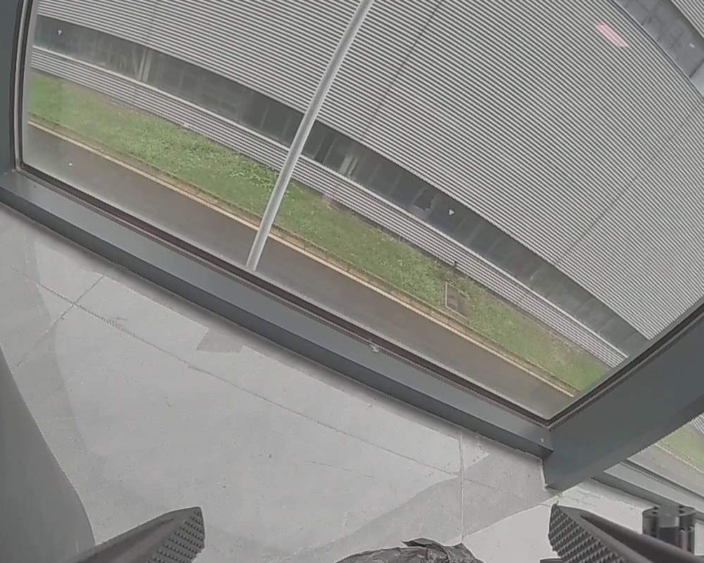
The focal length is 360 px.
**Question:** Distance of the point at <212, 382> from the lens in cm?
**Answer:** Approximately 55.8 cm

**Question:** what is distance of the point at <407, 162> to the camera
I need it in cm.
**Answer:** Approximately 55.1 cm

**Question:** What's the range from the camera to the point at <527, 184> in cm?
**Answer:** Approximately 53.0 cm

**Question:** Please estimate how far the point at <250, 468> lies from the point at <527, 184>. I need it in cm.
**Answer:** Approximately 60.3 cm

**Question:** Depth reading at the point at <250, 468> in cm?
**Answer:** Approximately 47.9 cm

**Question:** Is the point at <167, 64> nearer to the point the photo was taken from than the point at <73, 442>?
**Answer:** No

